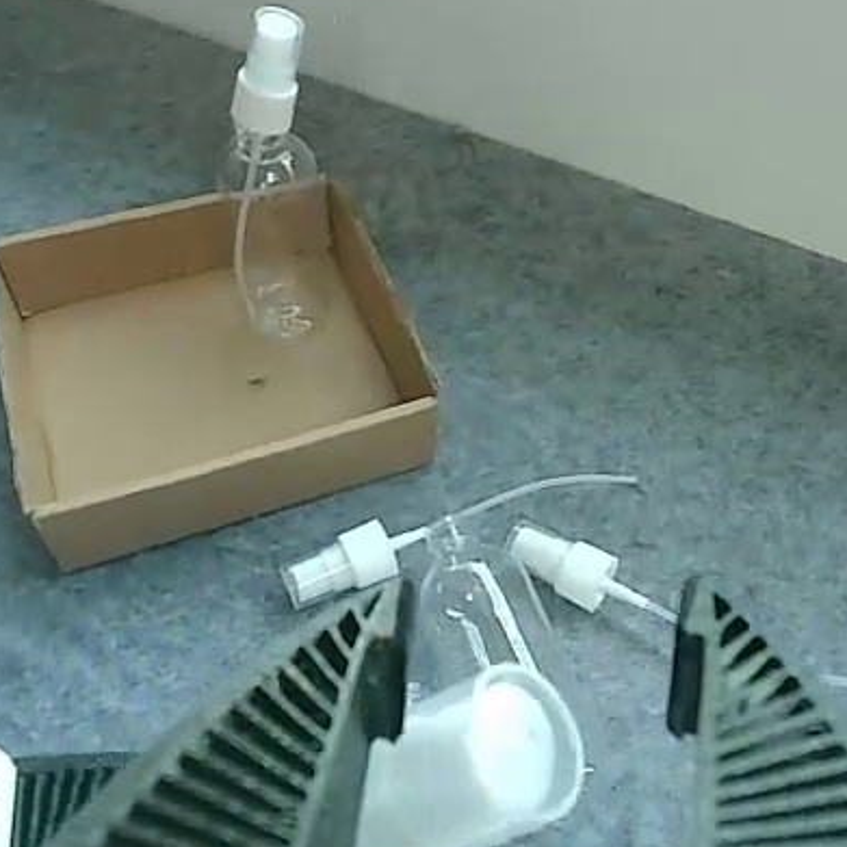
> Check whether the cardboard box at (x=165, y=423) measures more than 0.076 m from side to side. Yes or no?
yes
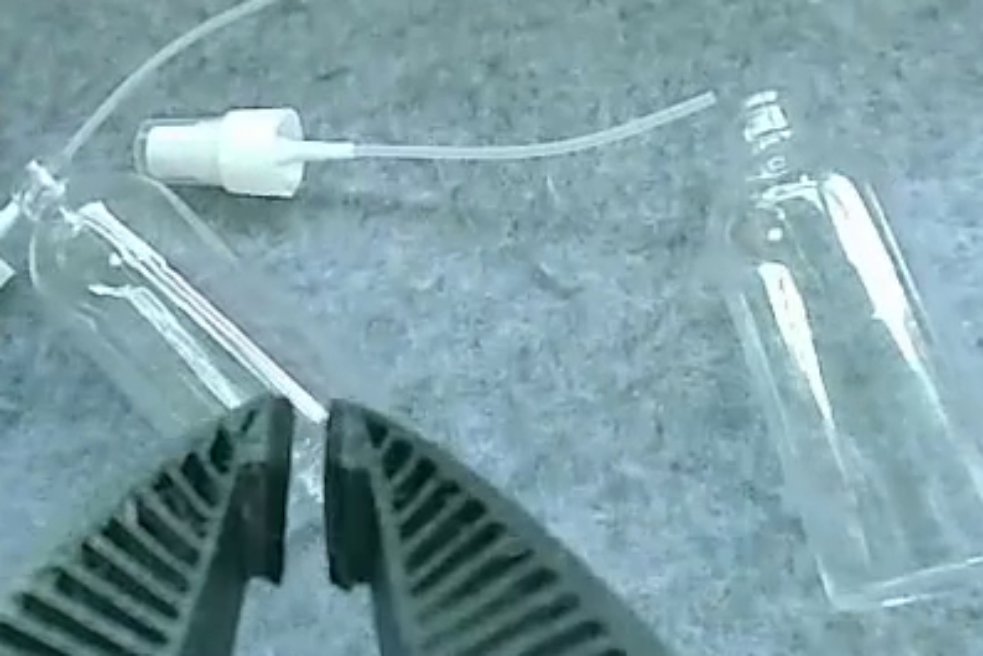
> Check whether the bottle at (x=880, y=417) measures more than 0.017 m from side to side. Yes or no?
yes
